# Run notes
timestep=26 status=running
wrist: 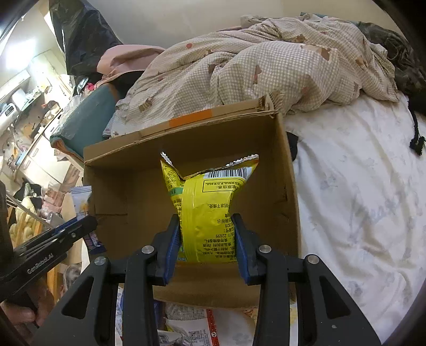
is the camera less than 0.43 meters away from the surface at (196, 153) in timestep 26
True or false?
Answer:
true
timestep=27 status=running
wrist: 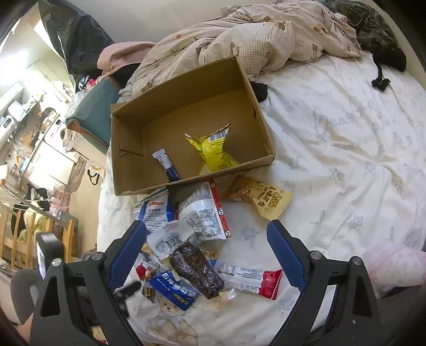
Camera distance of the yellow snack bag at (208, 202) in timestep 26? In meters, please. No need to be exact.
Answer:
approx. 0.10 meters
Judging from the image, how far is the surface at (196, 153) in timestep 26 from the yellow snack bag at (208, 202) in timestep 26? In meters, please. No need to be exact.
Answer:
approx. 0.13 meters
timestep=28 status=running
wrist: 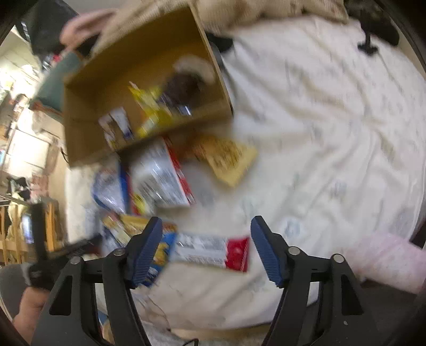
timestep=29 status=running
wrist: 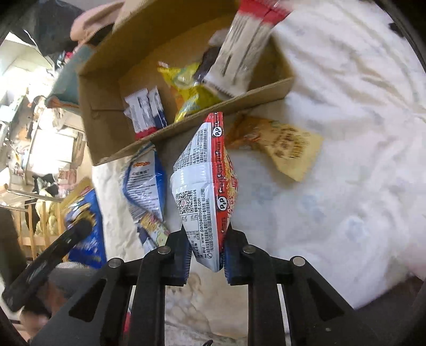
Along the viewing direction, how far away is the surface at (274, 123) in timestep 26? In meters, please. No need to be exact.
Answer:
approx. 0.15 meters
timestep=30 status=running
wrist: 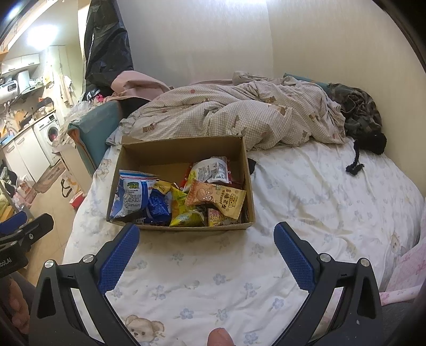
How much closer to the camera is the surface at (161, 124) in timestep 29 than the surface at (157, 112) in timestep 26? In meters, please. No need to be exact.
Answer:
0.27 meters
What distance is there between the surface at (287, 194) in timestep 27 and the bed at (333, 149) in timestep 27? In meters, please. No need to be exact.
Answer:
approx. 0.12 meters
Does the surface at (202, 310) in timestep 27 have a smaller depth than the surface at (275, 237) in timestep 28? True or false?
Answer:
false
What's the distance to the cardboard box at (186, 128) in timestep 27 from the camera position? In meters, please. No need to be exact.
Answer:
approx. 0.34 meters
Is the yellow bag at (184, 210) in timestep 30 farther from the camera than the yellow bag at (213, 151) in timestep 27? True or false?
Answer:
true
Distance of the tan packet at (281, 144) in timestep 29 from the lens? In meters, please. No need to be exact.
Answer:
approx. 0.15 meters
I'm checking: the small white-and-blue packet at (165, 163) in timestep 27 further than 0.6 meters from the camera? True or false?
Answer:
false
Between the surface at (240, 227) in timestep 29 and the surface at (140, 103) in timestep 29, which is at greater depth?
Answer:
the surface at (140, 103) in timestep 29
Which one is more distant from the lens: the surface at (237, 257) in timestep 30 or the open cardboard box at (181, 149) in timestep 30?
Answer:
the open cardboard box at (181, 149) in timestep 30
